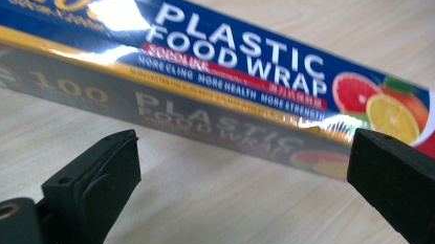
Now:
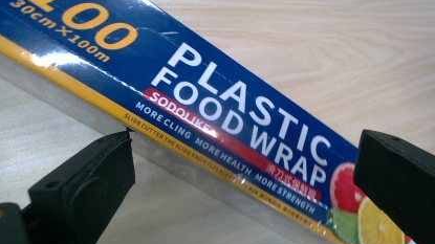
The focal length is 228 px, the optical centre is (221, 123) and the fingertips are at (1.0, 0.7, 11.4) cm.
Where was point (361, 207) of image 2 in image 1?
[368, 107]
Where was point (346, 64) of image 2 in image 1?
[325, 7]
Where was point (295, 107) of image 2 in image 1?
[281, 35]
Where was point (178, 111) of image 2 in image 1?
[176, 56]
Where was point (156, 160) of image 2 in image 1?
[171, 126]
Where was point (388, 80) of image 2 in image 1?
[370, 13]
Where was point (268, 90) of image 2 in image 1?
[253, 26]
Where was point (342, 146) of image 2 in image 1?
[334, 60]
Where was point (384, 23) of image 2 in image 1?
out of view
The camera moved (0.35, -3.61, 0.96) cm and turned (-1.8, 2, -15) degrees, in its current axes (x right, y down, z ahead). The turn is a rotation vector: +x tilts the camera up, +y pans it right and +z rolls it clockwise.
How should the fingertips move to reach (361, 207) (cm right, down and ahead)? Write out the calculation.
Match in image 1: (368, 107)
Lens distortion: small
Without the rotation = (368, 107) rotated by (1.8, -2, 15) degrees = (357, 137)
Parallax in y = 137 - 207 = -70 px
Pixels from centre = 137 - 123 = 14 px
Depth = (focal length * move down - pixels from centre * move ahead) / parallax = (228 * (-3.61) - 14 * 0.96) / (-70) = (-823.08 - 13.44) / (-70) = -836.52 / (-70) = 12.0 cm
Right of the camera = (x - centre x) * depth / focal length = (361 - 221) * 12.0 / 228 = 7.4 cm
Down from the camera = (y - centre y) * depth / focal length = (207 - 123) * 12.0 / 228 = 4.4 cm
From the fingertips = (right, down, depth) - fingertips = (7.4, 4.4, 12.0) - (1.0, 0.7, 11.4) = (6.4, 3.7, 0.6) cm
Between the fingers? no
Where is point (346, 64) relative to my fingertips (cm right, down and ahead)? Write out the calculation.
Match in image 1: (325, 7)
Lens distortion: small
Without the rotation = (325, 7) rotated by (1.8, -2, 15) degrees = (344, 30)
Parallax in y = 30 - 64 = -34 px
Pixels from centre = 30 - 123 = -93 px
Depth = (focal length * move down - pixels from centre * move ahead) / parallax = (228 * (-3.61) - (-93) * 0.96) / (-34) = (-823.08 - (-89.28)) / (-34) = -733.8 / (-34) = 21.6 cm
Right of the camera = (x - centre x) * depth / focal length = (346 - 221) * 21.6 / 228 = 11.8 cm
Down from the camera = (y - centre y) * depth / focal length = (64 - 123) * 21.6 / 228 = -5.6 cm
From the fingertips = (right, down, depth) - fingertips = (11.8, -5.6, 21.6) - (1.0, 0.7, 11.4) = (10.8, -6.3, 10.2) cm
Between the fingers? no
